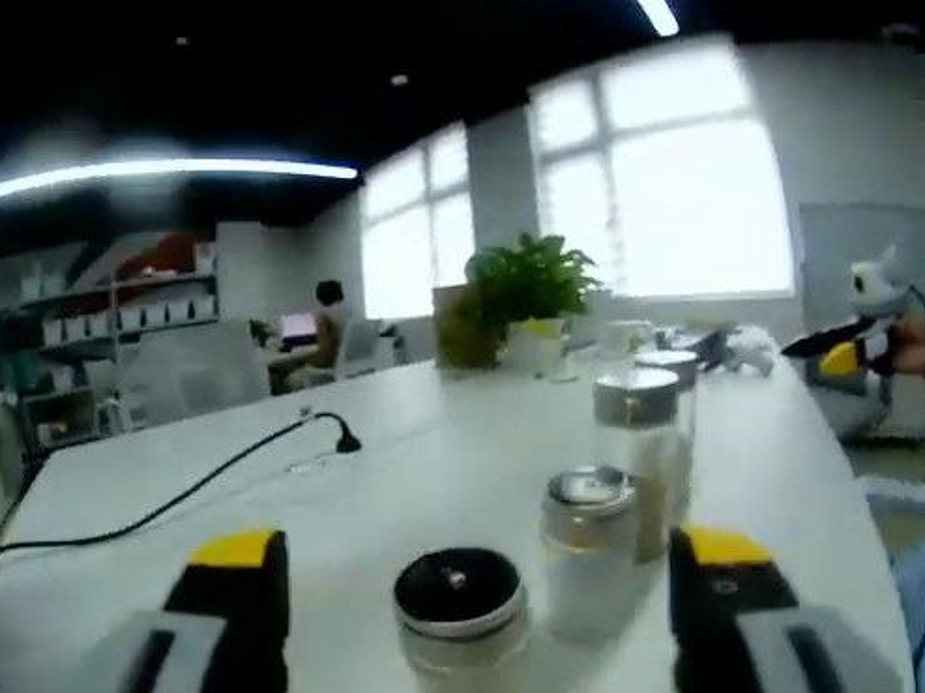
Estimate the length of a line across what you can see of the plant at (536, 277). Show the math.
Actual span ≈ 37.0 cm
Edge pixels: (466, 300), (593, 260)
Span in pixels = √((593 − 466)² + (300 − 260)²) = 133 px
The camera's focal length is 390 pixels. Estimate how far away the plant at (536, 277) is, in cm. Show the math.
Distance = focal length × actual span ÷ span in pixels = 390 × 37.0 ÷ 133 = 108.5 cm
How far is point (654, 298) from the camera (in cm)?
232.0
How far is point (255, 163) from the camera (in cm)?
289.2
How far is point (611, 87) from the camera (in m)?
2.204
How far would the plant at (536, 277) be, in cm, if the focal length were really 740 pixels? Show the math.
Distance = focal length × actual span ÷ span in pixels = 740 × 37.0 ÷ 133 = 205.9 cm
